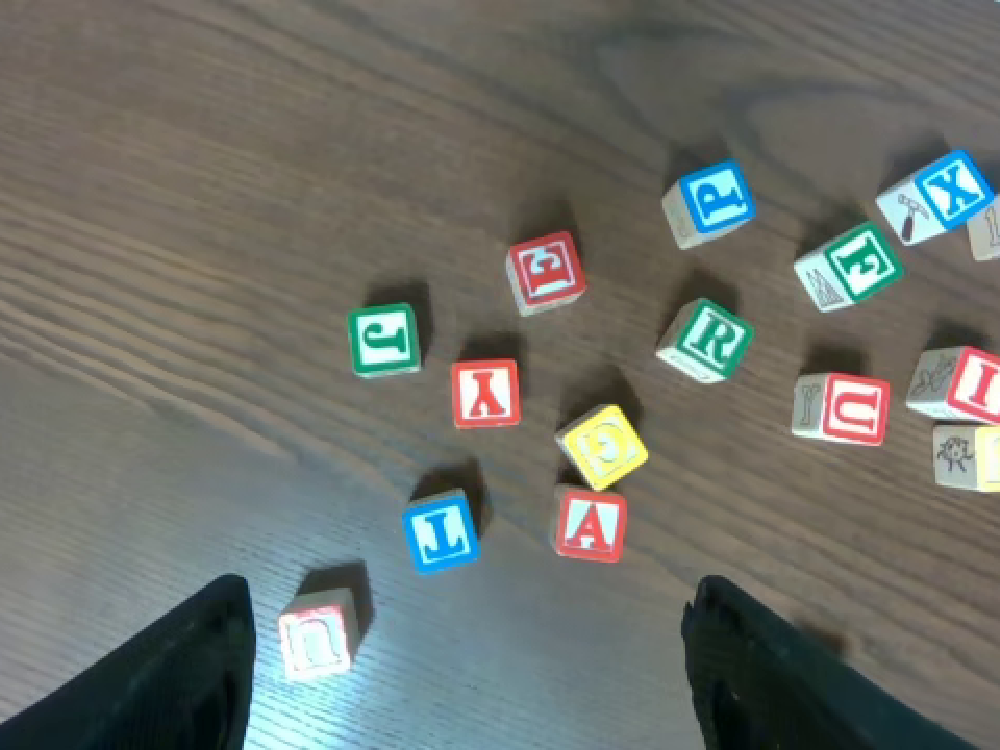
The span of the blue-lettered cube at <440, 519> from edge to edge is 3 centimeters.
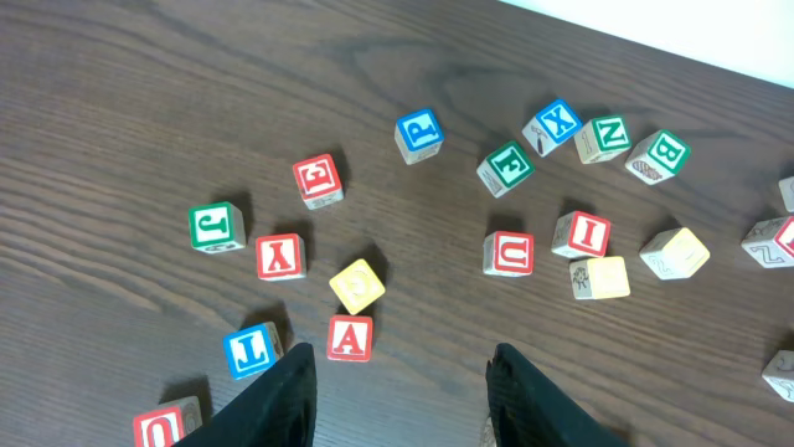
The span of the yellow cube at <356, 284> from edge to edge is 3 centimeters.
